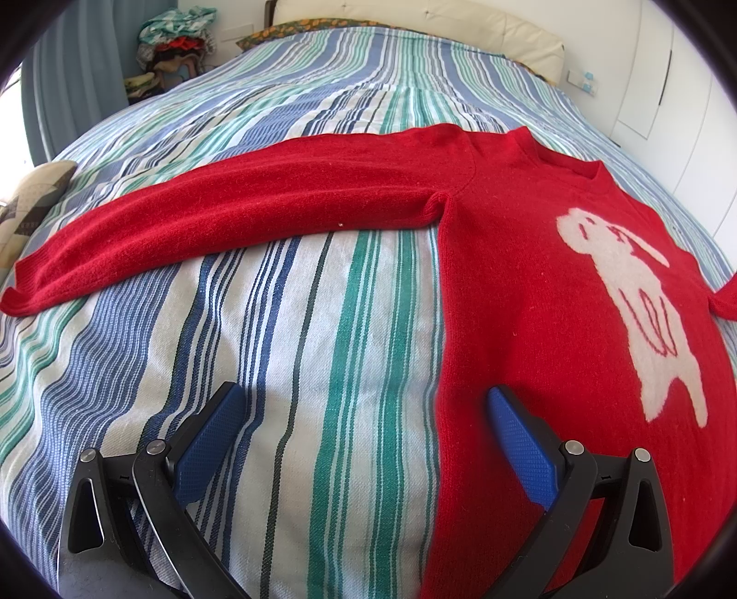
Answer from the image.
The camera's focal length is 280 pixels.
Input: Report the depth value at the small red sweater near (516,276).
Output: 12.5 cm
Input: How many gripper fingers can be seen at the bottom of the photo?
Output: Two fingers
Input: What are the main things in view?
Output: A red sweater with a white animal design, a bed with a striped cover, a pale headboard, a blue curtain and a pile of fabric are in view.
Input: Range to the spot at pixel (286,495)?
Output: 7.0 cm
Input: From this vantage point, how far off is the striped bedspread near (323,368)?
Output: 9.3 cm
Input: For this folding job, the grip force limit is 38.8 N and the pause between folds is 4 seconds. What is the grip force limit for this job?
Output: The grip force limit is 38.8 N.
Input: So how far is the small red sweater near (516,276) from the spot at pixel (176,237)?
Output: 16.9 cm
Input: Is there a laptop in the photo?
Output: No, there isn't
